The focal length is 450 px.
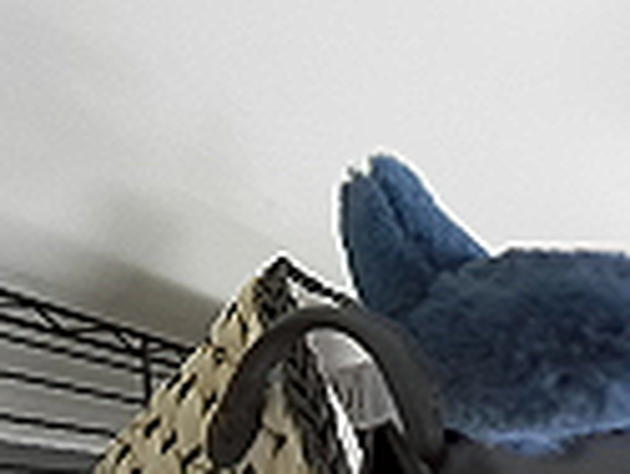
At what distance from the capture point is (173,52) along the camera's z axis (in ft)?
1.13

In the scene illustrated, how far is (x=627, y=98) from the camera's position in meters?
0.49

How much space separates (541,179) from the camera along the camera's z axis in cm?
52.4

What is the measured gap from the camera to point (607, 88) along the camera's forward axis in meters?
0.48

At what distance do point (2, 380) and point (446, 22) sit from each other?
52.5cm

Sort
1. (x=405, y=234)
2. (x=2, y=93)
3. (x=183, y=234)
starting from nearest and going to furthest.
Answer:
1. (x=405, y=234)
2. (x=2, y=93)
3. (x=183, y=234)

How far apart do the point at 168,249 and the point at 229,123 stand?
5.45 inches

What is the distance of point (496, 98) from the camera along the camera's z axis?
0.45 metres

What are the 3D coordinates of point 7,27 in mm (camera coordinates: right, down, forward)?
(-203, -138, 303)

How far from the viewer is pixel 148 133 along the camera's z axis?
0.37m

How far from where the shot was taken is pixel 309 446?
152mm

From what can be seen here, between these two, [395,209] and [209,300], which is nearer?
[395,209]

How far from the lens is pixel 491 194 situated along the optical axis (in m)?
0.52

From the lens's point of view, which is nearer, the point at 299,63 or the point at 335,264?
the point at 299,63

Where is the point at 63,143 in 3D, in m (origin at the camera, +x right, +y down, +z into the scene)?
(-0.196, -0.072, 0.355)

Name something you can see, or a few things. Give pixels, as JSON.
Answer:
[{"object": "dark loop handle", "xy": [320, 340]}, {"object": "blue plush", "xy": [561, 340]}]

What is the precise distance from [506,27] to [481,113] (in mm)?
79

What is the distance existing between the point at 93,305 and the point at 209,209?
15.0cm
